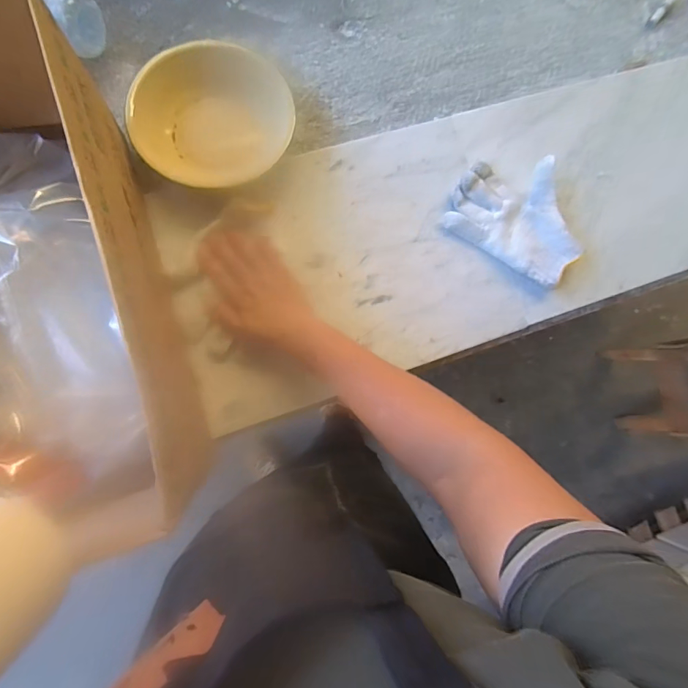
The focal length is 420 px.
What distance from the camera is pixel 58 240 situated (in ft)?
1.32

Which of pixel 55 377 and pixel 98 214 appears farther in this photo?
pixel 55 377

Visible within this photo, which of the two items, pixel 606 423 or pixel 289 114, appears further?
pixel 606 423

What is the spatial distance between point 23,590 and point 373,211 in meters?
0.49

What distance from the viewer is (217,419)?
1.570 ft

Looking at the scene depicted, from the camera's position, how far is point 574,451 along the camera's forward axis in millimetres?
1712

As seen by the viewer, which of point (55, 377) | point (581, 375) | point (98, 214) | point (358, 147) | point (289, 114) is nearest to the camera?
point (98, 214)

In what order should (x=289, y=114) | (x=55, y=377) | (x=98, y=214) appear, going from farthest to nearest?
(x=289, y=114) → (x=55, y=377) → (x=98, y=214)

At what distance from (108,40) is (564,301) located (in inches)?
26.73

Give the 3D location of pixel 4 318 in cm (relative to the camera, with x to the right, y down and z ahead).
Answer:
(-32.8, -2.5, 39.7)

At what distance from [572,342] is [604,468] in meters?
0.51

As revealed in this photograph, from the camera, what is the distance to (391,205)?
54.7cm

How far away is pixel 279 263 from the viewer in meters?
0.51

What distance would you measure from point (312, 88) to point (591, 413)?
1616mm

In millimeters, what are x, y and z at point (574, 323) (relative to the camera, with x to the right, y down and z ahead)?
(864, -81, 1608)

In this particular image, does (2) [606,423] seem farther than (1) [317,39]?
Yes

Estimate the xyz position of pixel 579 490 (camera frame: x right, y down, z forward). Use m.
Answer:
(0.919, 0.568, 1.703)

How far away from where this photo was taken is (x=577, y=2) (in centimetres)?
61.8

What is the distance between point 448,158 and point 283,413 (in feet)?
1.30

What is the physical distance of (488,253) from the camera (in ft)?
1.85

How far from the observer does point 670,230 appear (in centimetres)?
61.9

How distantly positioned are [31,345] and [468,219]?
517mm

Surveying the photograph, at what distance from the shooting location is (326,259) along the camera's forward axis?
52.7 cm
